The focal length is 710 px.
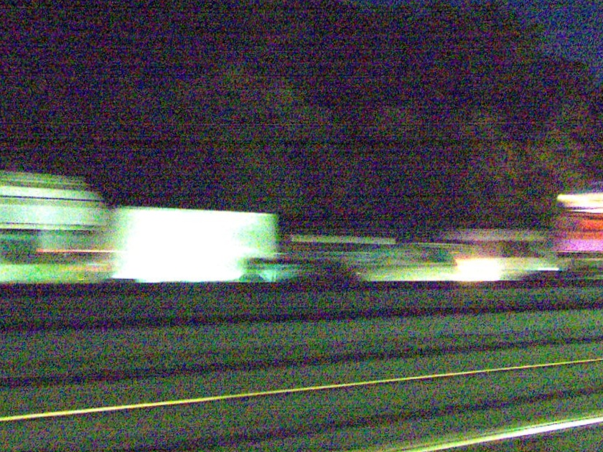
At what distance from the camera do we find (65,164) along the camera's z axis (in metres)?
52.1

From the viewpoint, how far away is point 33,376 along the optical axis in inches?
104

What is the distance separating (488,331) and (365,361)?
84 cm

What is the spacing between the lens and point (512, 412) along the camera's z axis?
4.06 metres

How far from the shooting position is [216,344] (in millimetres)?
2991

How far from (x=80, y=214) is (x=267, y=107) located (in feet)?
153

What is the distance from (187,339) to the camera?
2.90 m

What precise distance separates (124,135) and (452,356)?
181ft

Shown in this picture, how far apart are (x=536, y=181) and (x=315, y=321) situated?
76.9 metres

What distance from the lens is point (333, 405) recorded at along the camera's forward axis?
3363mm

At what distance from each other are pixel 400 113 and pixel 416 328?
71.6 m

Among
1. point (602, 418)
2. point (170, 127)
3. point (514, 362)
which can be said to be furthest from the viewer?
point (170, 127)

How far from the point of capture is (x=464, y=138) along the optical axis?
241ft

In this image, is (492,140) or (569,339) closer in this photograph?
(569,339)

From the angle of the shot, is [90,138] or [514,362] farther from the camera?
[90,138]

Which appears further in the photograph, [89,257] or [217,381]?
[89,257]

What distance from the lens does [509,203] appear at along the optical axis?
71.5 meters

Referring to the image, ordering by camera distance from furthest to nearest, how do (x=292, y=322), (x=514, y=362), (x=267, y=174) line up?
1. (x=267, y=174)
2. (x=514, y=362)
3. (x=292, y=322)

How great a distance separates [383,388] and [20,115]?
60102mm

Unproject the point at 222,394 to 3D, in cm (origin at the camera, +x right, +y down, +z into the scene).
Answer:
(-35, 71, 307)

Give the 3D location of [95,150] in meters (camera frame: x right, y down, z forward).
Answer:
(-16.22, -5.70, 55.39)

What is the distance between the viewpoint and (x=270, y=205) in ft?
177

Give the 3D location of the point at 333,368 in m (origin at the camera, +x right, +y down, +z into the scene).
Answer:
(0.15, 0.65, 3.35)
